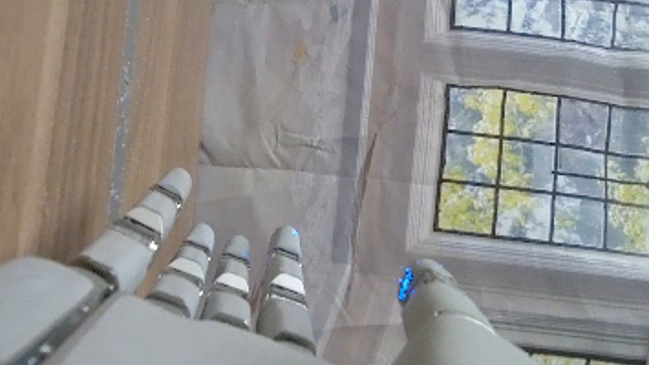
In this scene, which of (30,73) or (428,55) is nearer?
(30,73)

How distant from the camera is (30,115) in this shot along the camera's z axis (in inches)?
5.22

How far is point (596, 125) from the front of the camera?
0.561 meters

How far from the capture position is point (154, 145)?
0.953 ft

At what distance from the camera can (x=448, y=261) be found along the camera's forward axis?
0.501 metres

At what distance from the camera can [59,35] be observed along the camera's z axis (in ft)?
0.499

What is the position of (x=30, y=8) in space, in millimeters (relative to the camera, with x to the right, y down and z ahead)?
(-103, -56, 132)

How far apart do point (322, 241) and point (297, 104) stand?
0.158 meters

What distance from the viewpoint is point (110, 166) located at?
0.678 feet

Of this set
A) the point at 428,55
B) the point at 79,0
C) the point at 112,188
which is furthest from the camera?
the point at 428,55

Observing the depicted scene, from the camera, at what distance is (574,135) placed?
553 mm

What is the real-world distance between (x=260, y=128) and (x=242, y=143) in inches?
1.10

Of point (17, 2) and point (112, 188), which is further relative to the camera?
point (112, 188)

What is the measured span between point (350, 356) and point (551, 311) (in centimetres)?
24.0

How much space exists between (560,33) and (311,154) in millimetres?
330

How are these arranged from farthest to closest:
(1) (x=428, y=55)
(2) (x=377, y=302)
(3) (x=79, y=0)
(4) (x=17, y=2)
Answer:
(1) (x=428, y=55) → (2) (x=377, y=302) → (3) (x=79, y=0) → (4) (x=17, y=2)

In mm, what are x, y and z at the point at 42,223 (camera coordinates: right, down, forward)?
(-109, 14, 141)

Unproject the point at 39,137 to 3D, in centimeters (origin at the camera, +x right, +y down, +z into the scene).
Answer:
(-10.7, -1.6, 13.8)

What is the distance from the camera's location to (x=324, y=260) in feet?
1.567

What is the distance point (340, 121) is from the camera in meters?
0.512

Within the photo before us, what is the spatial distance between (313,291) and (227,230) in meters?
0.121

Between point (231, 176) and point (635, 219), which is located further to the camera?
point (635, 219)

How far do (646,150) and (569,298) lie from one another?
0.193 m
